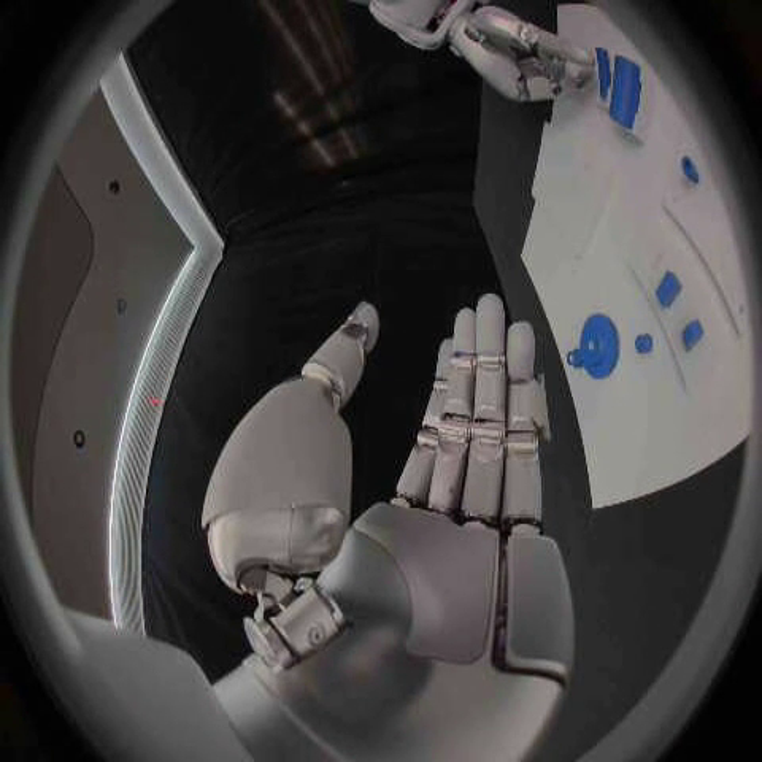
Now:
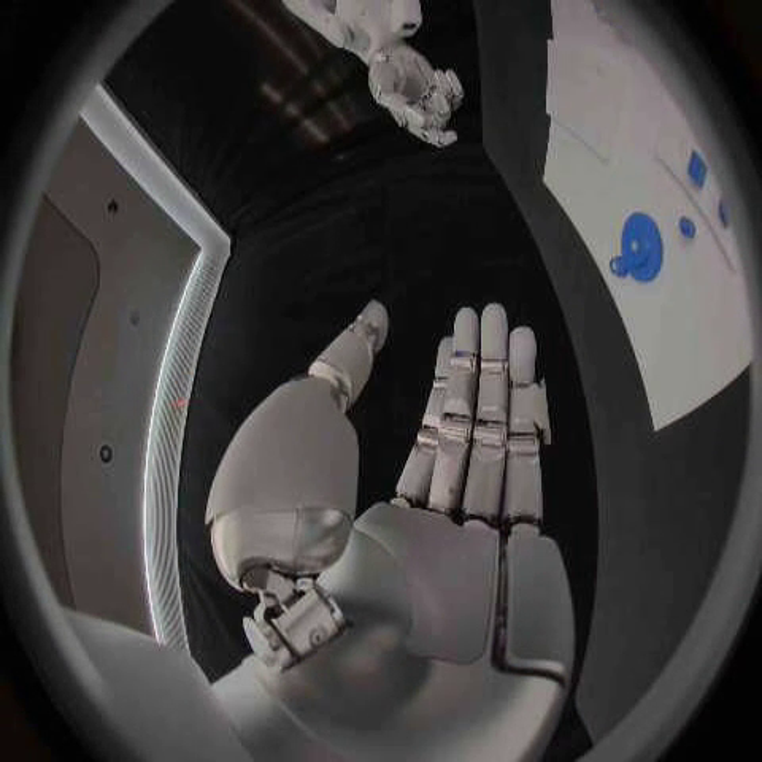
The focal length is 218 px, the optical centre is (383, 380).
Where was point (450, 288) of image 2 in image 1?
[427, 336]
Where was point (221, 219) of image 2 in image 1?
[217, 222]
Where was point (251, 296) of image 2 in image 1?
[238, 306]
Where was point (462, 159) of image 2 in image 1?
[455, 209]
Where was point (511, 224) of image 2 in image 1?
[493, 281]
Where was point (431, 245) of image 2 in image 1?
[414, 291]
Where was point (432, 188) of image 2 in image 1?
[423, 233]
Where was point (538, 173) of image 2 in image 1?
[518, 249]
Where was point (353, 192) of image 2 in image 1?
[347, 223]
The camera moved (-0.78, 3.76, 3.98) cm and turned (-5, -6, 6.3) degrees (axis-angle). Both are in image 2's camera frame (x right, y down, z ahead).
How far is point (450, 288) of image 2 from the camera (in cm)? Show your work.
In image 1: (427, 336)
Lens distortion: too large to triangulate
Depth ≈ 69.0 cm
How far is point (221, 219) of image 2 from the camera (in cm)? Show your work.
In image 1: (217, 222)
Lens distortion: too large to triangulate
Depth ≈ 124.3 cm
